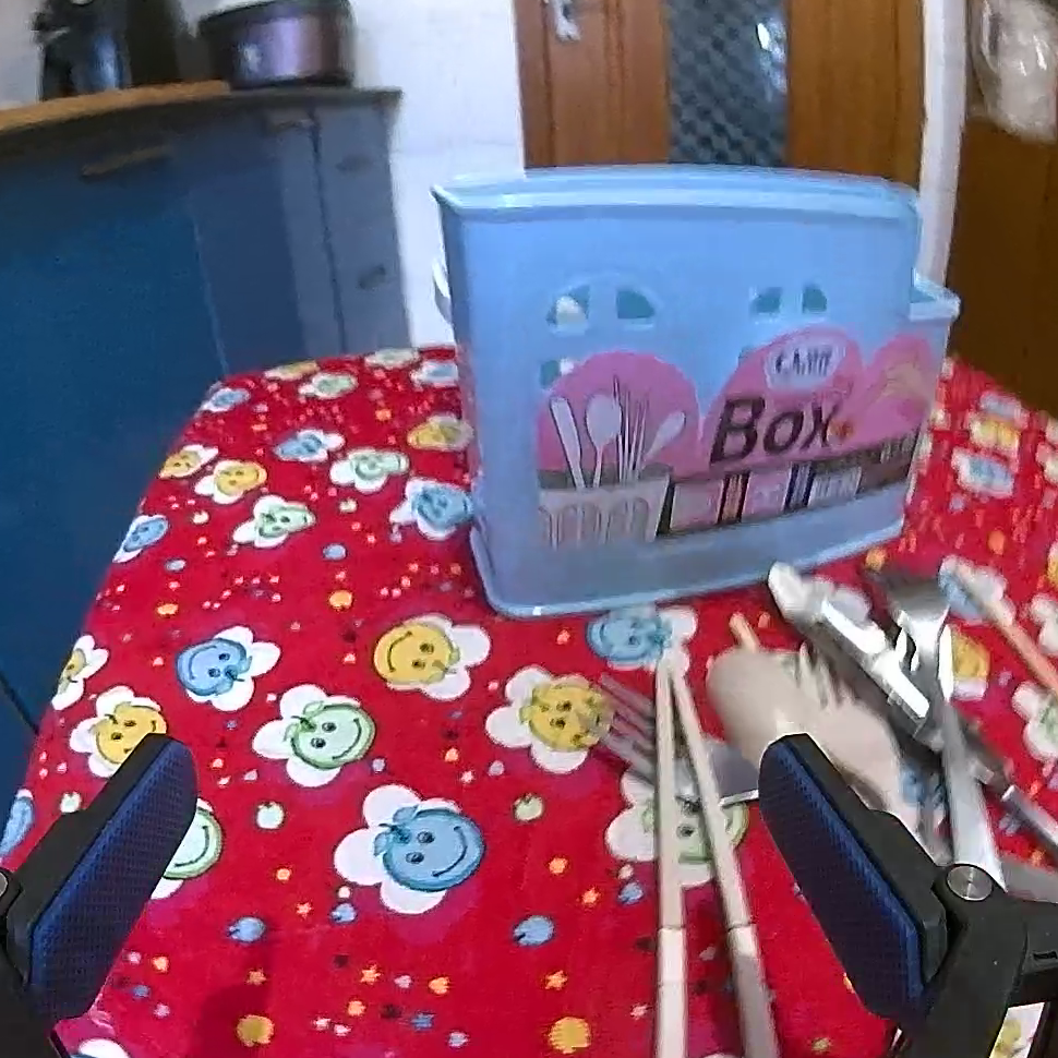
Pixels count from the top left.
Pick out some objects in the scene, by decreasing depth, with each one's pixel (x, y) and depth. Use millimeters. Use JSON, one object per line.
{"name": "metal fork", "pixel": [920, 605], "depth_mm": 199}
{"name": "metal fork", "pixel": [630, 737], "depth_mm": 191}
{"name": "blue plastic box", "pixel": [675, 381], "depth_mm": 188}

